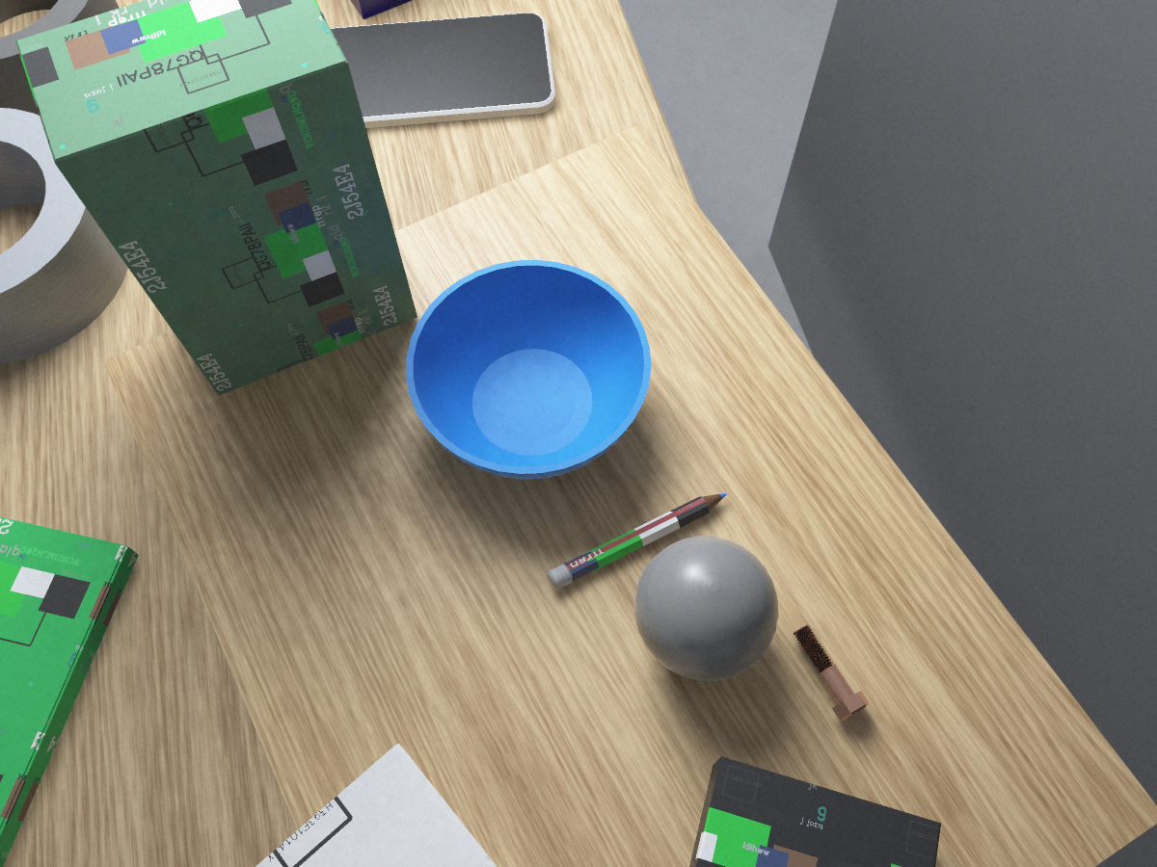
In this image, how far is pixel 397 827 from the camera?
379mm

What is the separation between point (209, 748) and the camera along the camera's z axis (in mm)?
403

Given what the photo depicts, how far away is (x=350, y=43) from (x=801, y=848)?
464 millimetres

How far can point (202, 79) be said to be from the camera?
1.109 ft

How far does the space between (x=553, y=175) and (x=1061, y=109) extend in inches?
18.00

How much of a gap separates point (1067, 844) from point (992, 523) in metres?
0.666

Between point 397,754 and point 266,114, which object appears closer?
point 266,114

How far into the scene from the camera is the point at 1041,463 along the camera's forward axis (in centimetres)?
89.7

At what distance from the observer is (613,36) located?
570 millimetres

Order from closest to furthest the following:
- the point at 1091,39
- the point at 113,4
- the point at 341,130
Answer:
the point at 341,130 → the point at 113,4 → the point at 1091,39

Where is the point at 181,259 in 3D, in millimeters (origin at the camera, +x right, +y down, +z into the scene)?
(-152, -67, 385)

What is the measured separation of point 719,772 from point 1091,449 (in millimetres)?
590

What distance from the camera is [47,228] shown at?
1.490 ft

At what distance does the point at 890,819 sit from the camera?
0.365 metres

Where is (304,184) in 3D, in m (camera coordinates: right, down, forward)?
(-0.104, -0.095, 0.381)

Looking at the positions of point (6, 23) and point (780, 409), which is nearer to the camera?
point (780, 409)

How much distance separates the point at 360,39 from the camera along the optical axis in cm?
55.8
